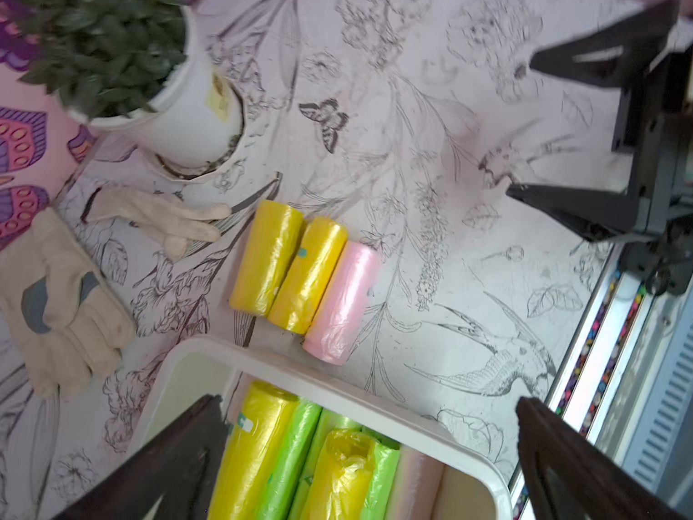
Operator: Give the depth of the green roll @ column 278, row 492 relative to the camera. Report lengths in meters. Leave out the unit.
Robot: 0.31
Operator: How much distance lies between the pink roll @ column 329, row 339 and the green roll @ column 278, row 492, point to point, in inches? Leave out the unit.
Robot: 6
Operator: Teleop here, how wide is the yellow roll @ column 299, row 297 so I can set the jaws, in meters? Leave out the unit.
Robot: 0.05
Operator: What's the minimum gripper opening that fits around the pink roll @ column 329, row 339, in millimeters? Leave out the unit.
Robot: 50
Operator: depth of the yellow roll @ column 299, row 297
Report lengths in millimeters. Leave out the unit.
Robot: 355
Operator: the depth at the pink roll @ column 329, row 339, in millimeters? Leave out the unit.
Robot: 344
